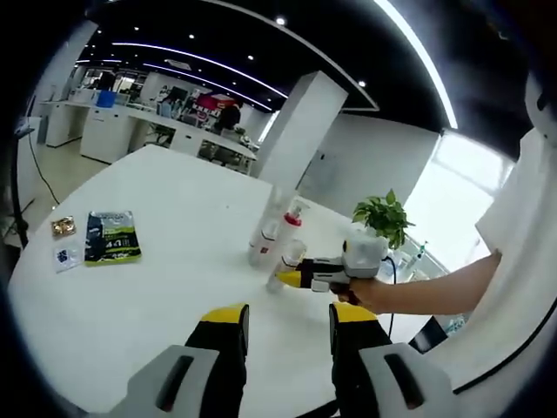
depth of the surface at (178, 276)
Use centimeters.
26.1
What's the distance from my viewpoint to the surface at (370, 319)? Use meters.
0.080
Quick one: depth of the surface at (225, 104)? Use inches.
155.4
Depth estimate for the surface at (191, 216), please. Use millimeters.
435
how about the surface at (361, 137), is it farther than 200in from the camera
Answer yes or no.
no
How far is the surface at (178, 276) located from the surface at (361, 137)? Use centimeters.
363.1
